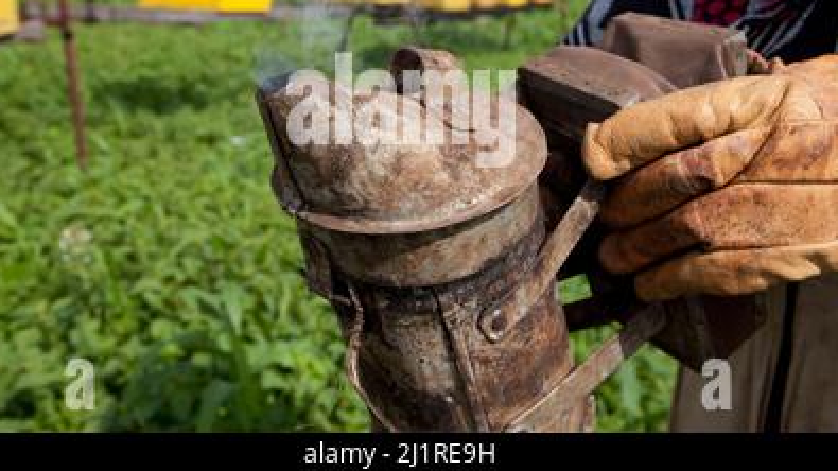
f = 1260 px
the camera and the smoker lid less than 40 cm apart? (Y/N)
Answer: N
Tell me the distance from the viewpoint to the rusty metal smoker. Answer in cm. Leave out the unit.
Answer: 56.0
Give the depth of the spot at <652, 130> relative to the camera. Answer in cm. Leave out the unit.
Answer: 59.4
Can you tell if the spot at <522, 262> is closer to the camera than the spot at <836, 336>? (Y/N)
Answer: Y
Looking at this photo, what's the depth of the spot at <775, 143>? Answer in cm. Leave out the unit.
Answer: 60.0
